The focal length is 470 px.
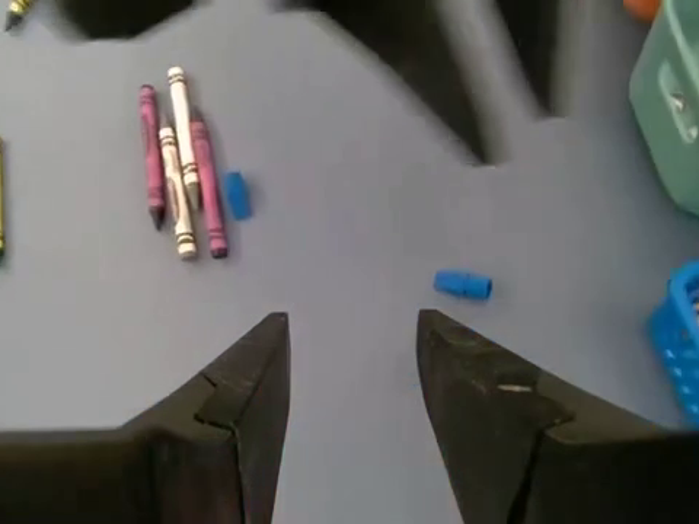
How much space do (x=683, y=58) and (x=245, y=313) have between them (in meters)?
0.204

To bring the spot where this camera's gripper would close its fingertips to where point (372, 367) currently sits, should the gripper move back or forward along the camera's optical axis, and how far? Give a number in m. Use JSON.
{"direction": "forward", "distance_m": 0.110}

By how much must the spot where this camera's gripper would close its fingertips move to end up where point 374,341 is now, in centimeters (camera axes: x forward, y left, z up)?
(11.3, -1.1, -1.9)

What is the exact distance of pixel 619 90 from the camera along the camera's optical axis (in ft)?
0.779

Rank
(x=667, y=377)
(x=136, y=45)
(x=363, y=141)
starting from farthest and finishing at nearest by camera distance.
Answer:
(x=136, y=45) → (x=363, y=141) → (x=667, y=377)

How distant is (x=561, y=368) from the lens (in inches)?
8.27

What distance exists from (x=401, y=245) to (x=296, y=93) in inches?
4.18

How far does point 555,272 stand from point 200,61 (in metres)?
0.230

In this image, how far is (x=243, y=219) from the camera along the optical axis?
0.248 metres

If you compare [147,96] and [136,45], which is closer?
[147,96]

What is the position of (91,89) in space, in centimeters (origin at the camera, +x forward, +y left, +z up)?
(28.6, 16.5, 11.0)

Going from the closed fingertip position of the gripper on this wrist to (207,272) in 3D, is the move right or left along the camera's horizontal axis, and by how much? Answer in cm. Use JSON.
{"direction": "left", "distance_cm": 7.5}

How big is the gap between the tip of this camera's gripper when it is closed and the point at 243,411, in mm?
48

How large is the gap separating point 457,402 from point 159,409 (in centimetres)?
5.0

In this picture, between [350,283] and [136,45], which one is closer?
[350,283]

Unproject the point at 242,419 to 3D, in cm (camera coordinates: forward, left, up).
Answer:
(6.4, 1.5, -2.2)

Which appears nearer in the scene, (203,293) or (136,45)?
(203,293)

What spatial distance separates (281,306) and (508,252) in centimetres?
11.0

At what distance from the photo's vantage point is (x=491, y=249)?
0.227m

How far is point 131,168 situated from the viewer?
26.6 cm

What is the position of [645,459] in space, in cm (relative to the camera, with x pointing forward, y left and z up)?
(4.5, -2.6, -1.8)

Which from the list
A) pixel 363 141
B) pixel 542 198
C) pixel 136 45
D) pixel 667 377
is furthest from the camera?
pixel 136 45

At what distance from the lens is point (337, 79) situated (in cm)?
26.1

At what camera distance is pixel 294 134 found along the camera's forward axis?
256 mm

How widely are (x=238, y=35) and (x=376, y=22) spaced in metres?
0.180

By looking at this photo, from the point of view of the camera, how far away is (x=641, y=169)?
0.227 meters

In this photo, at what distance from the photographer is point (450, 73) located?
0.410ft
